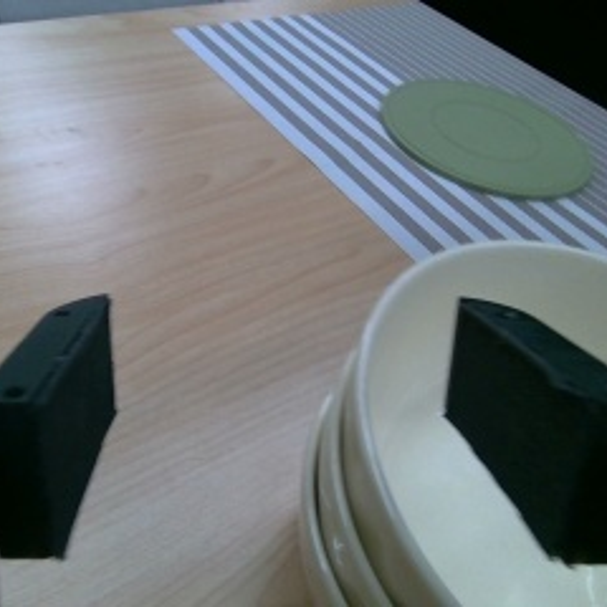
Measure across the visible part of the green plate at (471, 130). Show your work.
Real size ≈ 15.7 cm
Opposite edges: (383, 104), (589, 172)
Apparent size = sqrt((589 - 383)^2 + (172 - 104)^2) = 217 px
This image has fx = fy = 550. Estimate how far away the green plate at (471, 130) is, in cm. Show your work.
Depth = focal length * real size / apparent size = 550 * 15.7 / 217 = 39.8 cm
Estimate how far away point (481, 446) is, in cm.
9.1
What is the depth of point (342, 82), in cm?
45.1
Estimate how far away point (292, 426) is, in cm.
23.4
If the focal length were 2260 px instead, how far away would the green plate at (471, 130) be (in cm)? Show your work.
Depth = focal length * real size / apparent size = 2260 * 15.7 / 217 = 163.5 cm
